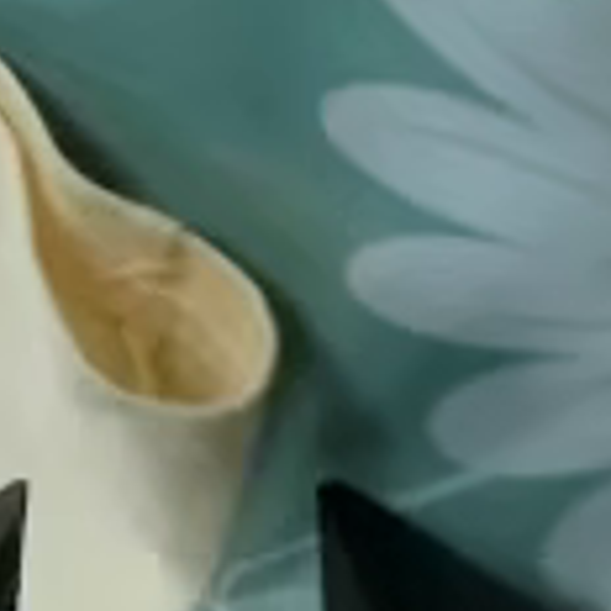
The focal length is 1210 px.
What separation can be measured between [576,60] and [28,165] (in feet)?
0.287

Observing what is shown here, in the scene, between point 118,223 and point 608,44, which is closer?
point 608,44

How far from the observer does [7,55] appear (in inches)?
7.06

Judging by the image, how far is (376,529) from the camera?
0.577 ft

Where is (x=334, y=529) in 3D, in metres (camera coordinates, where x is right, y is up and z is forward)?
(0.004, -0.034, 0.184)

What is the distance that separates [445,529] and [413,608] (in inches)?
0.99

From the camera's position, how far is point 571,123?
0.443 ft

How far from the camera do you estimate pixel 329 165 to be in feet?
0.514

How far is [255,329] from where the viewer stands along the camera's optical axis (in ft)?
0.574

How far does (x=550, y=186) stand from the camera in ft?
0.460

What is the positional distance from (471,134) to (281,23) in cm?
2.7

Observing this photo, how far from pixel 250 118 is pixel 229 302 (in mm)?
29

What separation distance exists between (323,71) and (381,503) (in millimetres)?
68

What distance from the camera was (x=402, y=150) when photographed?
149mm

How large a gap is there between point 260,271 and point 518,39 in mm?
55

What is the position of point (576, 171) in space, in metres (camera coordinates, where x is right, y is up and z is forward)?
(0.030, 0.015, 0.138)

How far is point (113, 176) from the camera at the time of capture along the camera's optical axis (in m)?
0.180

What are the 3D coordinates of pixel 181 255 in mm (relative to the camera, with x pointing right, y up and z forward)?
(-18, 7, 175)

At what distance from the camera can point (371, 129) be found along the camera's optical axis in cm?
15.0
